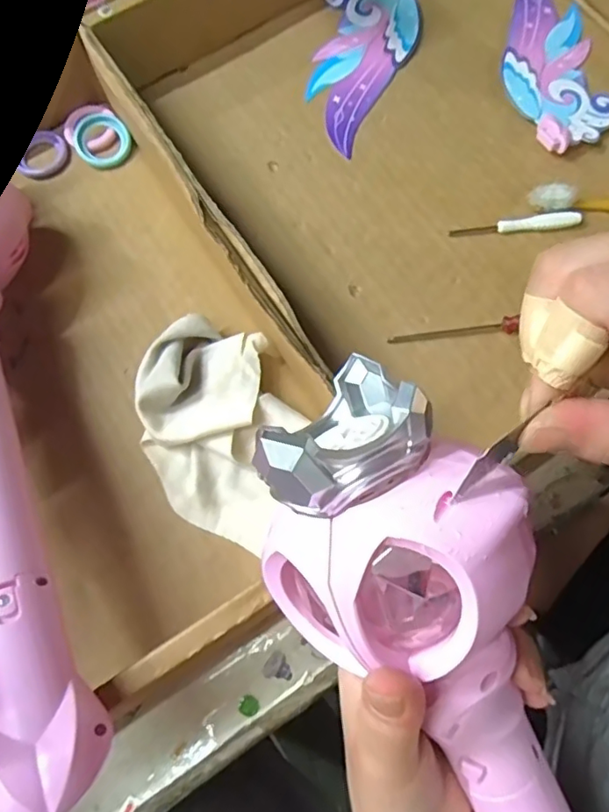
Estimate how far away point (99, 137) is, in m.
0.388
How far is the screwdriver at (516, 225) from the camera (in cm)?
36.7
